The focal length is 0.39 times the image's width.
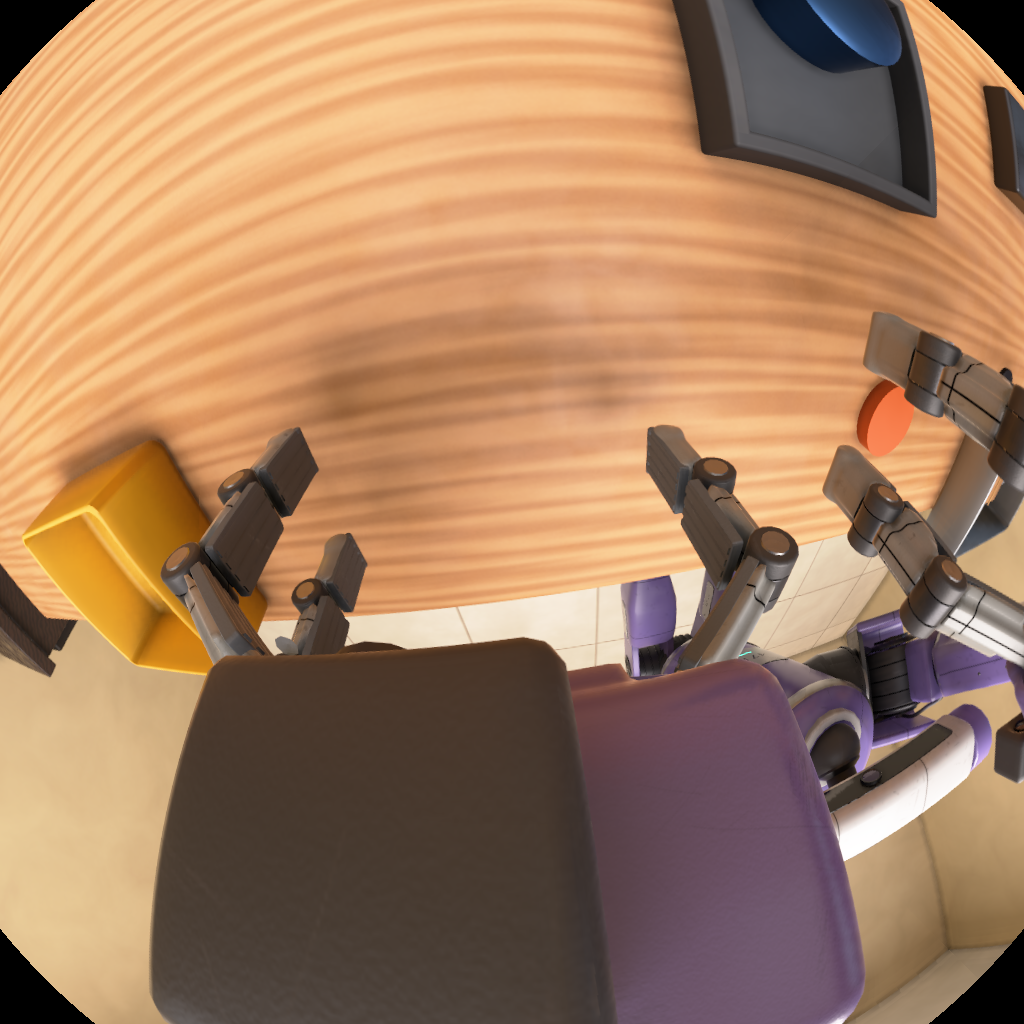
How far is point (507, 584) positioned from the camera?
24.8cm

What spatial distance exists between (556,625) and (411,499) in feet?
4.981

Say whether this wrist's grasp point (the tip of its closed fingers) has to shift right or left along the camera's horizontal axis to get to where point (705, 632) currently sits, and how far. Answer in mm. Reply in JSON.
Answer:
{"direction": "right", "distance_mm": 52}

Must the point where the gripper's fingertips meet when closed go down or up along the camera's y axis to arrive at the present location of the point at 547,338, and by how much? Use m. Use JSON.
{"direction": "up", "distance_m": 0.057}

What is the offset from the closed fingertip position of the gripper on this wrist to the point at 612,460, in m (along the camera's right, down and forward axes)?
(0.061, -0.011, 0.040)

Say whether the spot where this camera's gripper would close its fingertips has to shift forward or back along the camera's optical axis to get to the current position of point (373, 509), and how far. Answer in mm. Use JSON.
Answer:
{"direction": "forward", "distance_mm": 52}

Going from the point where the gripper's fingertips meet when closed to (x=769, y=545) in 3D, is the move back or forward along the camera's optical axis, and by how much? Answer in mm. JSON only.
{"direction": "back", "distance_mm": 66}

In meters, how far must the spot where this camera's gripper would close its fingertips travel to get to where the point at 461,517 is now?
0.063

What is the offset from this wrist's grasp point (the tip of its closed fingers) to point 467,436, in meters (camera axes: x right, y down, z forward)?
(-0.010, -0.020, 0.028)

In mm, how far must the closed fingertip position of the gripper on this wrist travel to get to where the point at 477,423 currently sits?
35

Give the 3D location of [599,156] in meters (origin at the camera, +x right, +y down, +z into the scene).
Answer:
(0.033, -0.133, 0.105)

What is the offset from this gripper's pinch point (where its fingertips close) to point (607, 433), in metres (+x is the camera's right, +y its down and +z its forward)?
(0.056, -0.023, 0.030)

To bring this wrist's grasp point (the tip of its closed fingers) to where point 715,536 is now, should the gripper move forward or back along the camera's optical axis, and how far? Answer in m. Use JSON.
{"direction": "back", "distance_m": 0.052}

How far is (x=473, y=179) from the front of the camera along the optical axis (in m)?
0.110

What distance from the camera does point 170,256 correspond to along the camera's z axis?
0.106 meters

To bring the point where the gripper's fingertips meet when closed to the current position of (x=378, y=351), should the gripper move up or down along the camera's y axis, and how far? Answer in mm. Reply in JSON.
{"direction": "up", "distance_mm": 53}

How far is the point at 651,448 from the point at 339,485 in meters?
0.151

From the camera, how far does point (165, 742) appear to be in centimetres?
110.1

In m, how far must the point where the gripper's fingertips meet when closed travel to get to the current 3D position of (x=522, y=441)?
0.039

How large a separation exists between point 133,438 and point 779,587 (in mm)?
314
